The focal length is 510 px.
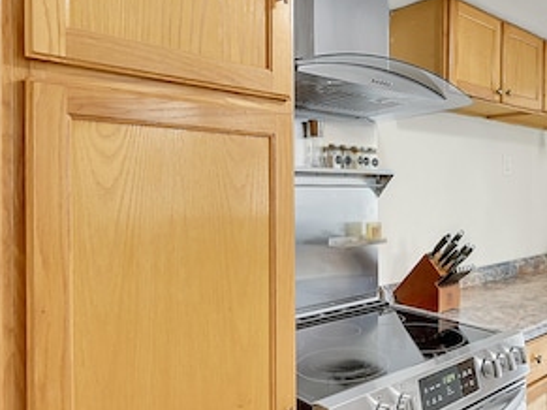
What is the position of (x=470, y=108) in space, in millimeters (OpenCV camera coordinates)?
(937, -461, 2285)

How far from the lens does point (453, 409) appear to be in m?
1.34

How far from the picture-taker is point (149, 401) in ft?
3.16

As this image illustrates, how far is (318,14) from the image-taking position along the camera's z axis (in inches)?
65.2

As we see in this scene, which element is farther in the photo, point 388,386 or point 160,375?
point 388,386

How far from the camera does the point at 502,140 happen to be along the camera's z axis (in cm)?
273

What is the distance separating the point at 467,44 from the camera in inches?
78.1

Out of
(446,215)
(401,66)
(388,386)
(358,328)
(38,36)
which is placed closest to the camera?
(38,36)

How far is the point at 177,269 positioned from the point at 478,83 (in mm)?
1576

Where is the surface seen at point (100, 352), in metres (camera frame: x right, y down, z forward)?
(-0.26, 0.24, 0.92)

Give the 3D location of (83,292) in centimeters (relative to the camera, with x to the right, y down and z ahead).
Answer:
(-28, 14, 91)

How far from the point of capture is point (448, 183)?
2459 mm

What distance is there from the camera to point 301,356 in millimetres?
1541

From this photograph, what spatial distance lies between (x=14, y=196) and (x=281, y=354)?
564 millimetres

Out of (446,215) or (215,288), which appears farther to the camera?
(446,215)

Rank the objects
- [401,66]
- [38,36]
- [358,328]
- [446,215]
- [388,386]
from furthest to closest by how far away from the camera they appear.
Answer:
1. [446,215]
2. [358,328]
3. [401,66]
4. [388,386]
5. [38,36]

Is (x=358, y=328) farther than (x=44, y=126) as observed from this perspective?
Yes

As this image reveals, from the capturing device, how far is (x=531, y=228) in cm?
288

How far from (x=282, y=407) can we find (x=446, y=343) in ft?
2.18

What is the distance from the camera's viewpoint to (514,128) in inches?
110

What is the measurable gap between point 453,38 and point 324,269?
1.05m

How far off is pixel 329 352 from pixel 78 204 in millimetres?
921

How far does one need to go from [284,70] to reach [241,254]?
400 millimetres
